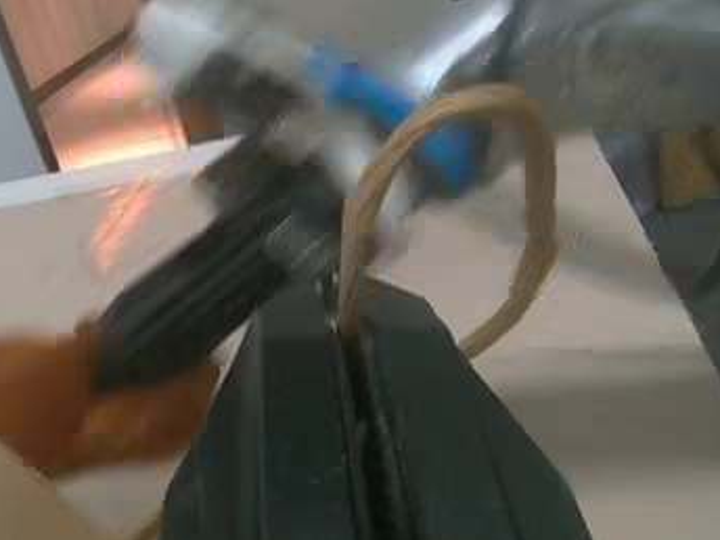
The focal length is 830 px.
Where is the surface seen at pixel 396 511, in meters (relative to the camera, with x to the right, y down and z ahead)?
(0.003, 0.018, 0.064)

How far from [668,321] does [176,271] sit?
245 millimetres

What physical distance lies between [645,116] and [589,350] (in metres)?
0.13

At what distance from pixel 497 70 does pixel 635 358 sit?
15.4 centimetres

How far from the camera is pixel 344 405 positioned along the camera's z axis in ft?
0.23

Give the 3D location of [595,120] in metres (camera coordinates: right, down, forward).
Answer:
(0.078, -0.050, 0.289)

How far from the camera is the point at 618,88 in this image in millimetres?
279

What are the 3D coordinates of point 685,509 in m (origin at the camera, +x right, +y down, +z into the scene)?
(0.109, 0.081, 0.295)

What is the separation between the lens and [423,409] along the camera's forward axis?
0.230ft

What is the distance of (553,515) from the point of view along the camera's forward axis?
0.215 feet

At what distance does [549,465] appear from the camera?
2.71 inches

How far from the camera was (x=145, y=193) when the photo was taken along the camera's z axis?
72.6 centimetres

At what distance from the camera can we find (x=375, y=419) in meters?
0.07

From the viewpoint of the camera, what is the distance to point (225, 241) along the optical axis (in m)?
0.24

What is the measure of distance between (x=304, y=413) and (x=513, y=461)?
0.056 feet

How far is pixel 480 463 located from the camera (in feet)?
0.22
